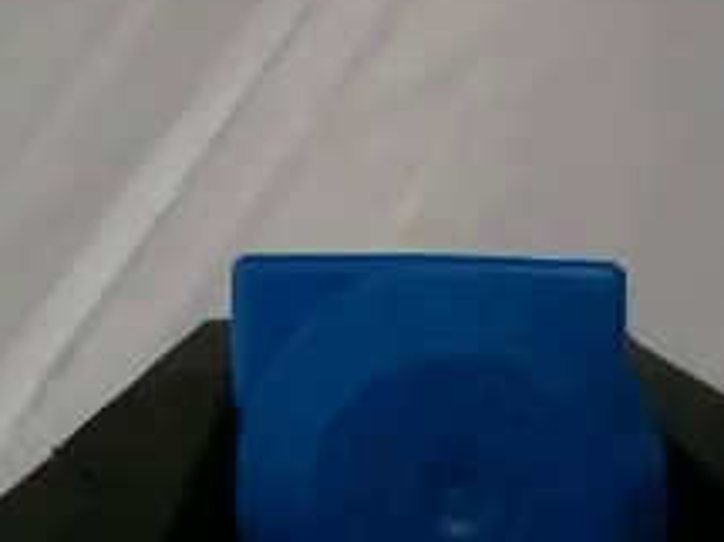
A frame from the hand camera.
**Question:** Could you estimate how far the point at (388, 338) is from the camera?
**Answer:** 7.2 centimeters or so.

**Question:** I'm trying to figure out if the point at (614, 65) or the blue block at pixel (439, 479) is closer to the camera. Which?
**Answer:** The blue block at pixel (439, 479) is the nearer one.

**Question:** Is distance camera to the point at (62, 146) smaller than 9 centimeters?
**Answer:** No

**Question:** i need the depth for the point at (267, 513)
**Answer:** Approximately 7.0 centimeters.

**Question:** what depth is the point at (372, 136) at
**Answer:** Estimated at 17.3 centimeters.

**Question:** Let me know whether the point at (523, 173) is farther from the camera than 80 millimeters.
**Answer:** Yes

